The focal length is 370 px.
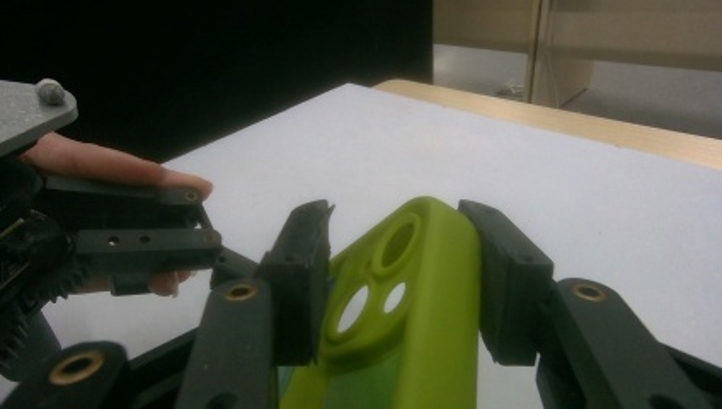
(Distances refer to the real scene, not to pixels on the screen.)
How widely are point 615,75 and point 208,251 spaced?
8.362 ft

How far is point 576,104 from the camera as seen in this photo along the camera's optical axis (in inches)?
73.08

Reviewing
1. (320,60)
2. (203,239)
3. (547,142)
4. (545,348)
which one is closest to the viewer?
(545,348)

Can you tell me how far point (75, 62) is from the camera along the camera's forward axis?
0.770 meters

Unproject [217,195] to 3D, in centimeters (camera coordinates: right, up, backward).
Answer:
(-14.4, 1.1, -37.3)

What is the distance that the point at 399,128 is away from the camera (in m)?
0.433

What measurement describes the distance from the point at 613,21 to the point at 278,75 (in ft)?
4.032

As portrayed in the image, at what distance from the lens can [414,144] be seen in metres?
0.400

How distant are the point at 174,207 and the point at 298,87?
1163 millimetres

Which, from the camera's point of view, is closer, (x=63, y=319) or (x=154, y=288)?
(x=154, y=288)

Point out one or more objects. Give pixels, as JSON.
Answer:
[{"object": "case", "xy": [409, 316]}]

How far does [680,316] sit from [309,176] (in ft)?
0.990

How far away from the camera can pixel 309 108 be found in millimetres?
530

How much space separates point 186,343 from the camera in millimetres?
67

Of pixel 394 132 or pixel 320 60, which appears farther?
pixel 320 60

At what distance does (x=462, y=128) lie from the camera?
410 millimetres

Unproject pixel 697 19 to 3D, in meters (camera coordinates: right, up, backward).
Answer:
(1.088, 0.602, -1.188)

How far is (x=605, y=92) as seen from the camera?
6.309 ft
